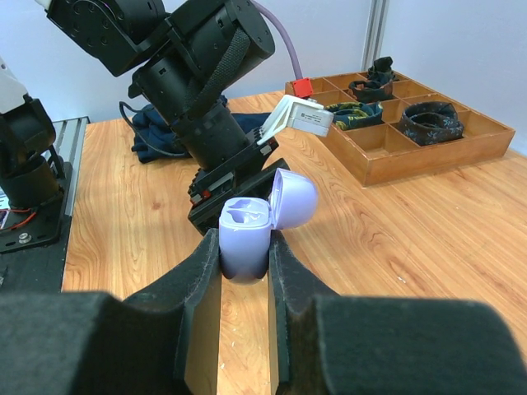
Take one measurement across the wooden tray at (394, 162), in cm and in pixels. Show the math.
True span ~ 27.1 cm
Opposite edges: (324, 142), (472, 109)
Apparent span = sqrt((472 - 324)**2 + (142 - 109)**2) = 152 px
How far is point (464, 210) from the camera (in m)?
0.430
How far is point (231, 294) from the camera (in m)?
0.338
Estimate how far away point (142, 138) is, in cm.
56.5
